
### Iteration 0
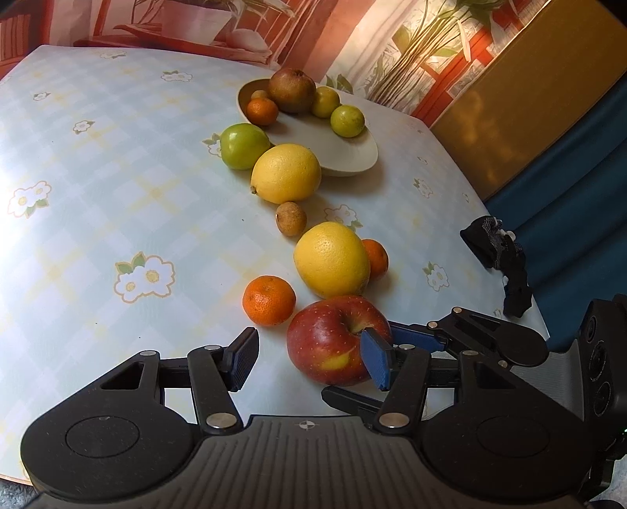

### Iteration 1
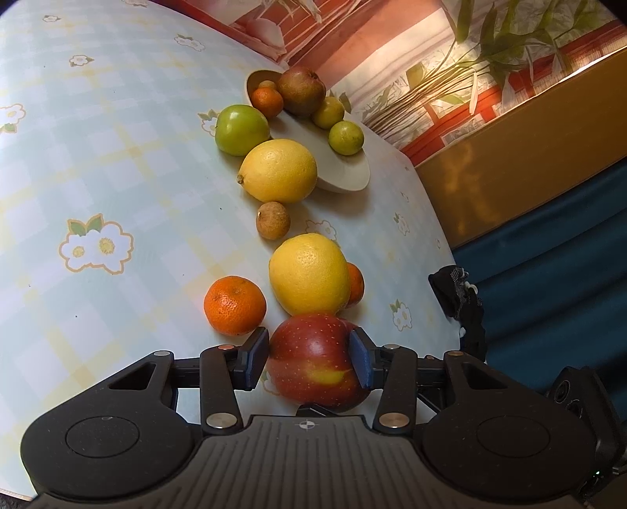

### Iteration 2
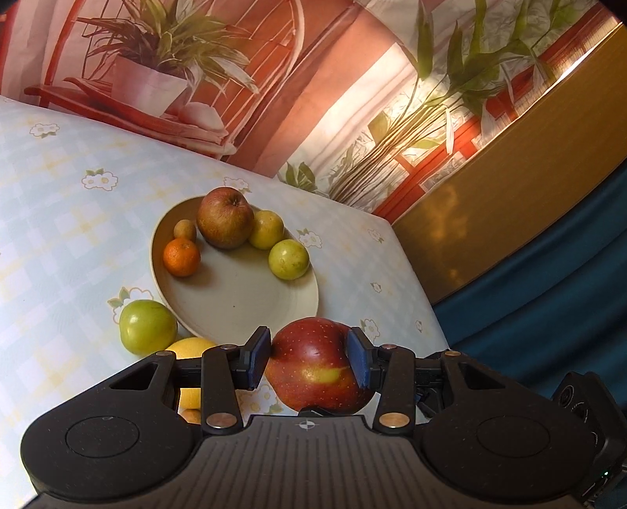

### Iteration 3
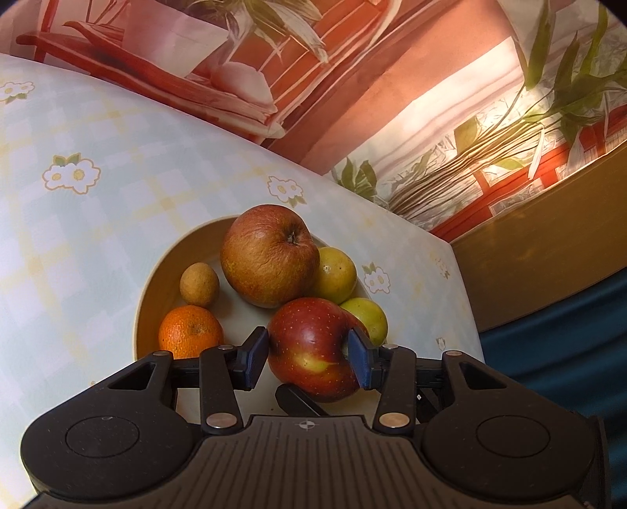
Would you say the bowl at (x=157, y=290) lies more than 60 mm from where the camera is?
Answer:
Yes
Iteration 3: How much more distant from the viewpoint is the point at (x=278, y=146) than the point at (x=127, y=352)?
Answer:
279 mm
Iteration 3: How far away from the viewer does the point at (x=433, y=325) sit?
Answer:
358 mm
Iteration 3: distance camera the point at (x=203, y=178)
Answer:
228 mm
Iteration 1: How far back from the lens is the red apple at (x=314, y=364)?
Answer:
140 mm
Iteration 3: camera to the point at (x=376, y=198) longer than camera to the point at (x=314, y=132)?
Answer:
Yes
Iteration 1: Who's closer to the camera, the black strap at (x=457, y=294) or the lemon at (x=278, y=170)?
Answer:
The lemon
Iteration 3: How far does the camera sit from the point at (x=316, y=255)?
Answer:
187 mm
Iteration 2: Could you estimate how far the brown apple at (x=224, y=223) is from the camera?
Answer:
288 mm
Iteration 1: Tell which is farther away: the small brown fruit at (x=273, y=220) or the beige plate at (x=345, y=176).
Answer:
The beige plate
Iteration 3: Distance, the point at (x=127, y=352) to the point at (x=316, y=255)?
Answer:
131 mm
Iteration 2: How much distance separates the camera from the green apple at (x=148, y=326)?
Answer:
191 mm
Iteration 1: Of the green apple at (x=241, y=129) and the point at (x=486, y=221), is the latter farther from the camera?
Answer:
Yes
